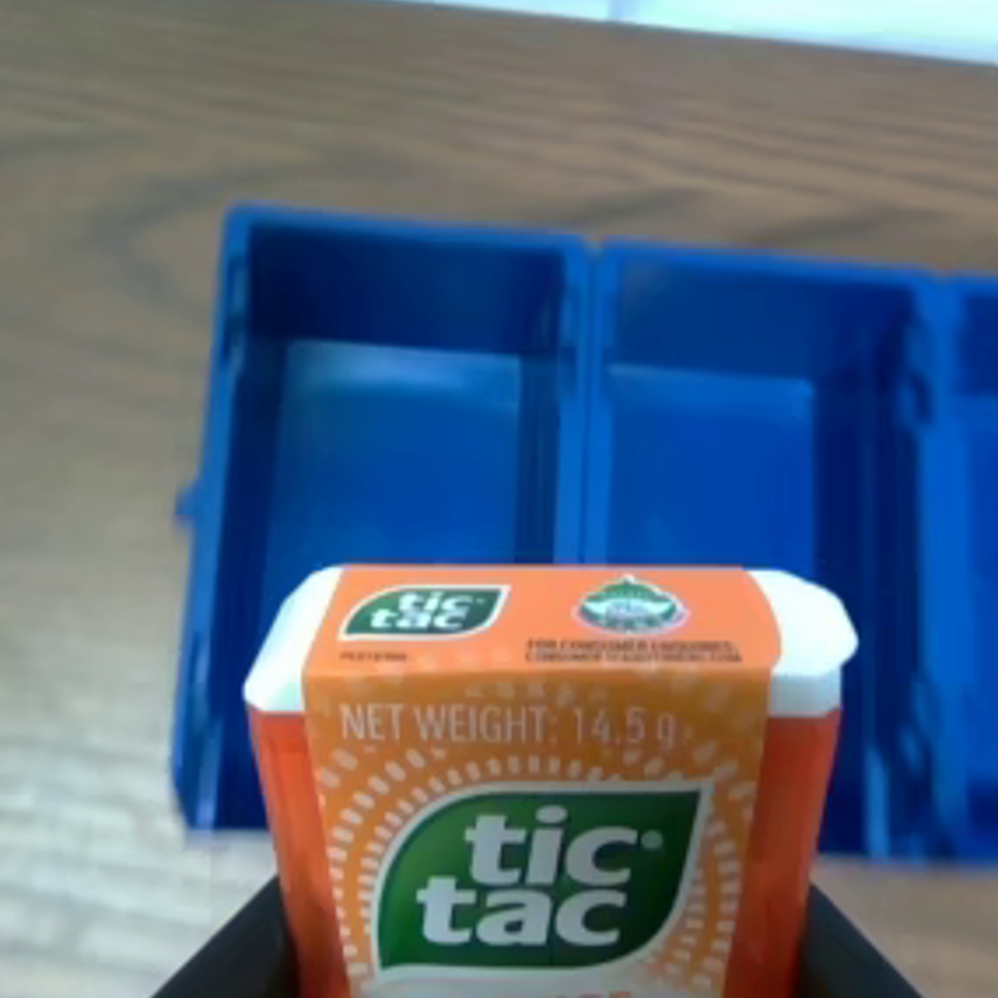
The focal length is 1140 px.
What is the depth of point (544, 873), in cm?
7.0
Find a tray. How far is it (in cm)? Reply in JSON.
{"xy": [940, 481], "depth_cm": 30.6}
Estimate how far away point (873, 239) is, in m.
0.41
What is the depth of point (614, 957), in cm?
7.3
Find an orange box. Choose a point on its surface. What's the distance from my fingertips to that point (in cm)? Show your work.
Where the fingertips would meet: pixel (524, 951), depth ≈ 9.6 cm
Orange box: pixel (541, 733), depth ≈ 6.7 cm
Ahead = object depth − fingertip depth = 6.7 − 9.6 = -2.9 cm
Right of the fingertips ≈ 0.1 cm
Down from the fingertips ≈ -2.4 cm
Straight-line distance = √(ahead² + right² + down²) = √((-2.9)² + 0.1² + (-2.4)²) = 3.8 cm
